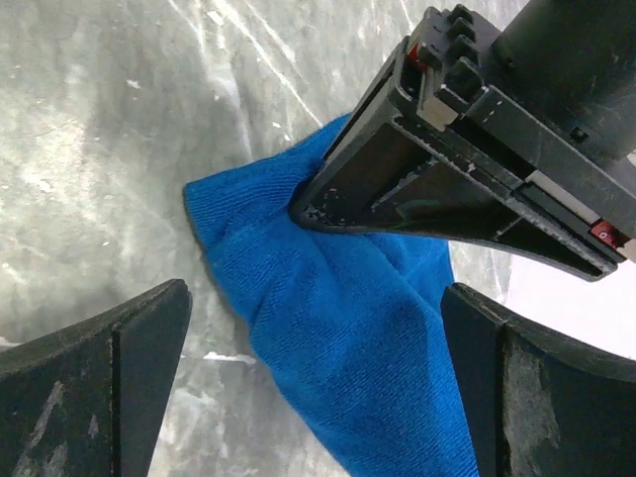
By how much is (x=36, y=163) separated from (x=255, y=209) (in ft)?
0.241

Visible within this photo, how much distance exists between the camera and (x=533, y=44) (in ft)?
0.398

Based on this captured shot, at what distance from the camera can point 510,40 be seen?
0.423 feet

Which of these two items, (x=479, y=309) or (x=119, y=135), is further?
(x=119, y=135)

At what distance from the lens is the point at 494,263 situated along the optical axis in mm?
471

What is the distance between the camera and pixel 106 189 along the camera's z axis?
0.152 metres

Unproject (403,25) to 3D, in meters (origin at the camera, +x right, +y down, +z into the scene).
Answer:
(0.058, -0.143, 0.291)

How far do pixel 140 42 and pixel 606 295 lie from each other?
0.500 meters

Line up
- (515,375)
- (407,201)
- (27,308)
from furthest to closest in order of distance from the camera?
(407,201)
(27,308)
(515,375)

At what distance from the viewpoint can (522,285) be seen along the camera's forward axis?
51.4cm

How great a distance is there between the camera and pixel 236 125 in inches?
7.54

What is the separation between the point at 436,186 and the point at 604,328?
0.415 meters

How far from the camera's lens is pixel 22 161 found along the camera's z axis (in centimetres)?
13.2

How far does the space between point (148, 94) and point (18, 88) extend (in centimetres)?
4.1

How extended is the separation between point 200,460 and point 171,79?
0.518 ft

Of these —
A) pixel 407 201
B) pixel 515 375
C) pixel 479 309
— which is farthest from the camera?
pixel 407 201

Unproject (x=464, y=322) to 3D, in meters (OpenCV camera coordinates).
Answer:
(0.040, 0.023, 0.118)

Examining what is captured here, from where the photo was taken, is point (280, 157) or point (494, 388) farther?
point (280, 157)

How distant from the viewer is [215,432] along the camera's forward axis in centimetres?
19.6

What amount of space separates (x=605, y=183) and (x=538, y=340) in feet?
0.202

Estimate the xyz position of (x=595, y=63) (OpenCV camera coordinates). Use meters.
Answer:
(0.073, -0.046, 0.112)

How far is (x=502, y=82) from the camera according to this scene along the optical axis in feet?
0.385
